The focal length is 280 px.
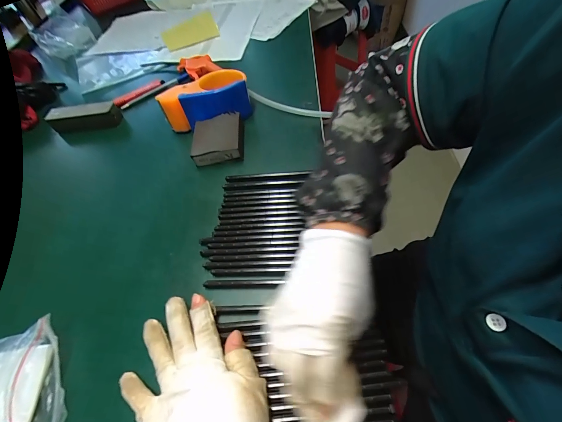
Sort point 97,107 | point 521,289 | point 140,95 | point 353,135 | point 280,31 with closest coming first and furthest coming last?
point 521,289, point 353,135, point 97,107, point 140,95, point 280,31

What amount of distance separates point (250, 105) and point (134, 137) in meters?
0.258

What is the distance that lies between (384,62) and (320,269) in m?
0.196

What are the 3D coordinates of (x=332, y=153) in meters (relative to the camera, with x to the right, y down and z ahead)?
(0.048, -0.054, 0.259)

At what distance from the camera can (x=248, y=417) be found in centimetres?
19.6

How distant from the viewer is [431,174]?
553 mm

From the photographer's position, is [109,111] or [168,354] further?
[109,111]

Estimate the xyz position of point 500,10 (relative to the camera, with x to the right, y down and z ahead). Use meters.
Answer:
(0.149, -0.136, 0.187)

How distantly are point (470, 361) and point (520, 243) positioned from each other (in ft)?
0.343

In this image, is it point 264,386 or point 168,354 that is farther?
point 168,354

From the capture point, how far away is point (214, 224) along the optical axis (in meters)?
0.339

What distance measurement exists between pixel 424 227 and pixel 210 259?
497 mm

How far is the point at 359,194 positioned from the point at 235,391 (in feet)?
0.590

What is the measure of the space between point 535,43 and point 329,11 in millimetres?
1330

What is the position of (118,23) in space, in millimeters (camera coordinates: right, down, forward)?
(-454, -526, 773)

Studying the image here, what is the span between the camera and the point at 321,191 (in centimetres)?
24.1

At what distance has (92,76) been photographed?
2.358ft

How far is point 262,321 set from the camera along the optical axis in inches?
10.36

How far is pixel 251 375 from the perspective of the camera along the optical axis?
0.221m

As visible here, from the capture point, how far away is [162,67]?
610 mm

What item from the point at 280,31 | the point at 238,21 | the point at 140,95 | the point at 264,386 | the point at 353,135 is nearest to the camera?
the point at 264,386

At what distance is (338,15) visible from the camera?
1.308 meters

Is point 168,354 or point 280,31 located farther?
point 280,31
